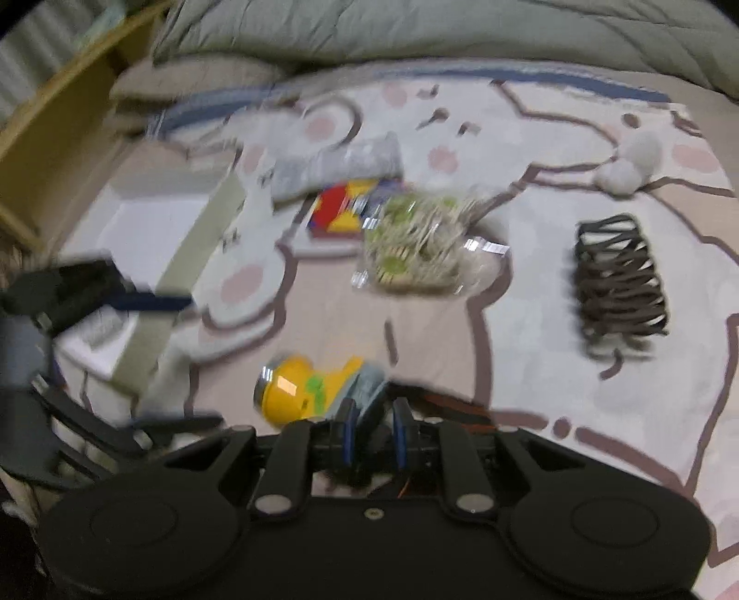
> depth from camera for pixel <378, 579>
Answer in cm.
The estimated depth of pixel <378, 579> from the camera is 4.1 centimetres.
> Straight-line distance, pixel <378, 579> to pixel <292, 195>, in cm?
The distance from pixel <378, 579> to pixel <292, 195> is 34.8 centimetres.
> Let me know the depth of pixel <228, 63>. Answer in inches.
The distance between the lens and pixel <228, 63> is 19.2 inches.
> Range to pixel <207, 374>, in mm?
Relative to the camera, pixel <207, 374> sits at a depth of 271 millimetres.
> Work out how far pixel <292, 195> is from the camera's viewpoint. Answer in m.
Pixel <292, 195> is at a depth of 0.332 metres.
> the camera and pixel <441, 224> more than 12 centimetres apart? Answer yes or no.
yes
